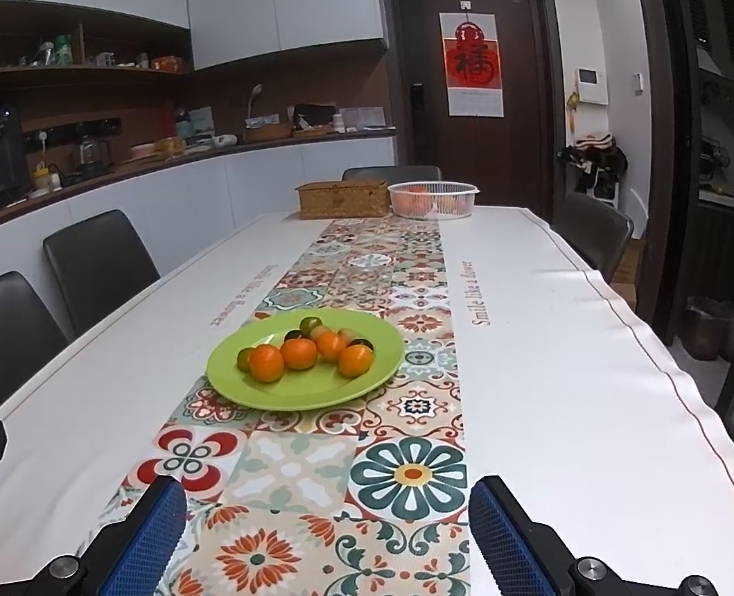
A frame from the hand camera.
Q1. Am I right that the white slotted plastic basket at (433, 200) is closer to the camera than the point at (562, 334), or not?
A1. no

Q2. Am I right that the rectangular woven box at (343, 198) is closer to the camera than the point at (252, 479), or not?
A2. no

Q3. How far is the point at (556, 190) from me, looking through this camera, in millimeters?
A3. 2341 millimeters

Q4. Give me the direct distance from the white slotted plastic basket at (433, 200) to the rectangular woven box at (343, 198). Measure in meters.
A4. 0.259 meters

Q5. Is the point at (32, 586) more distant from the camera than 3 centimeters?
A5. yes

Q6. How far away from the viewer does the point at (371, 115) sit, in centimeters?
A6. 225.4 centimeters

